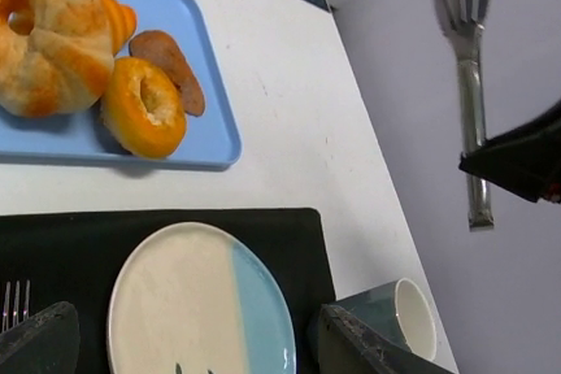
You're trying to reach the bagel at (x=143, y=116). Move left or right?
left
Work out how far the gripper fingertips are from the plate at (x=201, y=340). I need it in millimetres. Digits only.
289
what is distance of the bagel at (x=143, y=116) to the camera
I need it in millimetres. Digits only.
420
